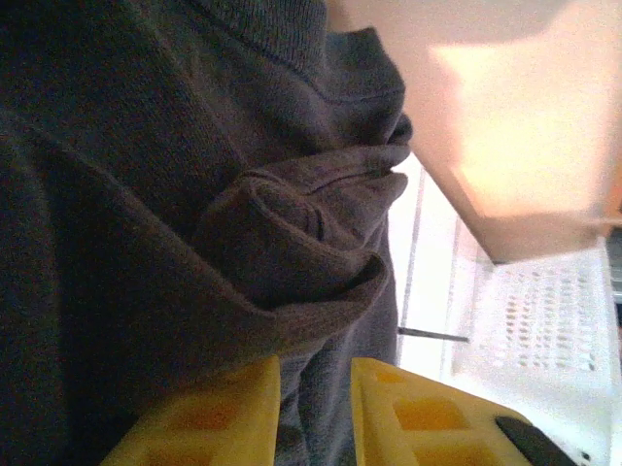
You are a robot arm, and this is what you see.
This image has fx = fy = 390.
Query: Tell me how far it is between the surface at (x=462, y=276) and the wooden back wall at pixel (x=505, y=126).
a) 32.5 cm
b) 15.5 cm
Result: b
Query: Which is closer to the camera if you compare the surface at (x=115, y=36) and the wooden back wall at pixel (x=505, y=126)?
a) the wooden back wall at pixel (x=505, y=126)
b) the surface at (x=115, y=36)
Result: b
Query: Of the surface at (x=18, y=279) and the surface at (x=442, y=288), which sits deeper in the scene?
a) the surface at (x=18, y=279)
b) the surface at (x=442, y=288)
Result: b
Query: Find the depth of the surface at (x=36, y=196).
a) 1.6 cm
b) 3.1 cm
c) 0.8 cm
d) 6.1 cm
Result: d
